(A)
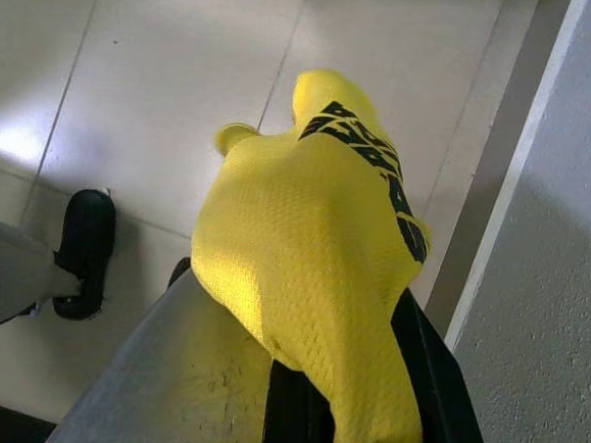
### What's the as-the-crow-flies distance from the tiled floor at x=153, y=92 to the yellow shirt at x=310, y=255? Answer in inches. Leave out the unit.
23.9

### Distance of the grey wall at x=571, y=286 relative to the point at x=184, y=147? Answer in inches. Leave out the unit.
20.2

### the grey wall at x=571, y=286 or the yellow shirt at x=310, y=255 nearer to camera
yellow shirt

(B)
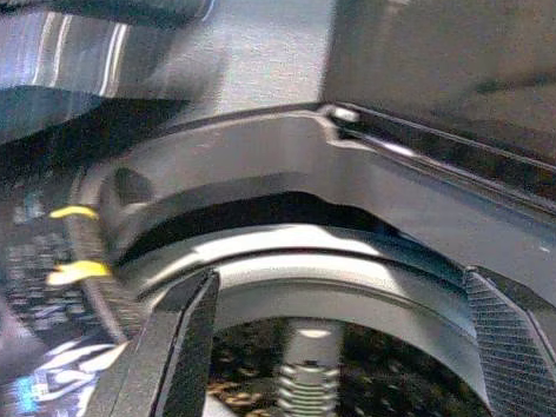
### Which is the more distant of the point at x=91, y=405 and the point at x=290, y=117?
point at x=290, y=117

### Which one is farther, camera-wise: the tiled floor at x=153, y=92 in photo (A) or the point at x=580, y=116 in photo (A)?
tiled floor at x=153, y=92 in photo (A)

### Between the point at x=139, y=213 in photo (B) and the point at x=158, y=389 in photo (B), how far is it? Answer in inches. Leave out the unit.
14.9

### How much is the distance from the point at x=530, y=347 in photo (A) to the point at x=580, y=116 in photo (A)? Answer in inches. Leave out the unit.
10.5

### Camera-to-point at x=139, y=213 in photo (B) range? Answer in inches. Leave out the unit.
17.2

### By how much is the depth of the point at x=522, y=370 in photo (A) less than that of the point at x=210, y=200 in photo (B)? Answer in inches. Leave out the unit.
3.2

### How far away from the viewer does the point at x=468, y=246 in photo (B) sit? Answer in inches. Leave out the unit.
15.3

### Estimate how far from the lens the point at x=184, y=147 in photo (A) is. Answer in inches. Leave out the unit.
24.0

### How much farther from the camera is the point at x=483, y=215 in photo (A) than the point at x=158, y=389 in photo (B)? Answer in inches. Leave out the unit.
19.7

